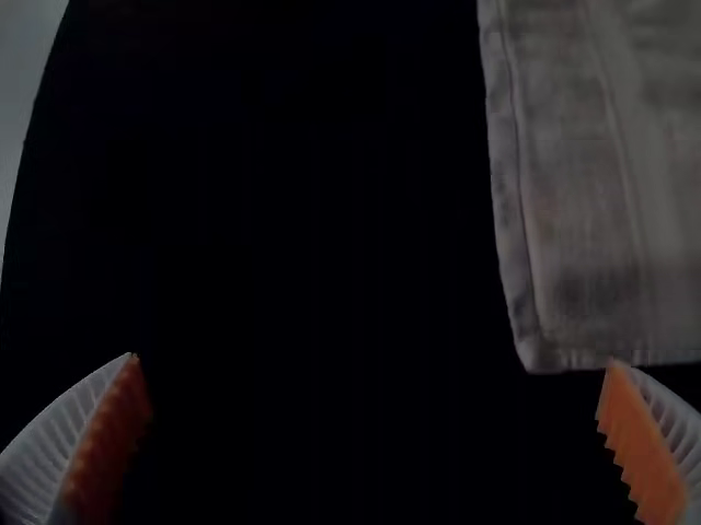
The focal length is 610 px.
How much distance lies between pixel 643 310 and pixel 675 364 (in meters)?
0.029

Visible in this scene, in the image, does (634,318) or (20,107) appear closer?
(634,318)

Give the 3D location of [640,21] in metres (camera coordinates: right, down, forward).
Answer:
(0.163, -0.157, 0.311)

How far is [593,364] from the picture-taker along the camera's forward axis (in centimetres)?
23.7

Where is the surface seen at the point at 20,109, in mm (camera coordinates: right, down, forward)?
(-257, -118, 345)

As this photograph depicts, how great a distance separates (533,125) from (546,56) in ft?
0.170

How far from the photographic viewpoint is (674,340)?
0.236 m

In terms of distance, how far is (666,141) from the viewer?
27.4 cm

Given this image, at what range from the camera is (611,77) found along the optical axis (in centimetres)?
29.4

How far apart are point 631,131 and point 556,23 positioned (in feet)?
0.281

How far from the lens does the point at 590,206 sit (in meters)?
0.265

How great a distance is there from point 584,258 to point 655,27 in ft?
0.574

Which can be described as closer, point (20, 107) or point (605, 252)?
point (605, 252)

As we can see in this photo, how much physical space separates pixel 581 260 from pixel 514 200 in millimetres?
42

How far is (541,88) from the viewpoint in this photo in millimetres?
294

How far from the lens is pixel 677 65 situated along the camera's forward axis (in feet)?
0.966

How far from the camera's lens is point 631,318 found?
0.242m

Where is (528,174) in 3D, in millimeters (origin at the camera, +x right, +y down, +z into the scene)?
(71, -47, 274)

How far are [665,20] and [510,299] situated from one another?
0.728 feet

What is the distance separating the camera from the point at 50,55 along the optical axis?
363 millimetres
